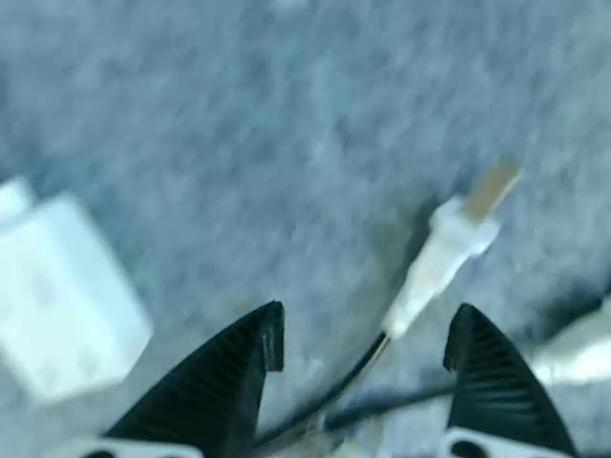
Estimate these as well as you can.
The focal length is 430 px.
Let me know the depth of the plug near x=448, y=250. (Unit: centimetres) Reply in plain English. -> Depth: 12.3cm.
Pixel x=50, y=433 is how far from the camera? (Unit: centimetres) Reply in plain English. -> Estimated at 15.0cm.
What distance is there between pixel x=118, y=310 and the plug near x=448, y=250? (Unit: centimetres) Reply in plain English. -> Around 9.2cm, point to point.
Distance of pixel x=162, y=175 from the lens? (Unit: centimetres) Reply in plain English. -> The camera is 11.4cm from pixel x=162, y=175.
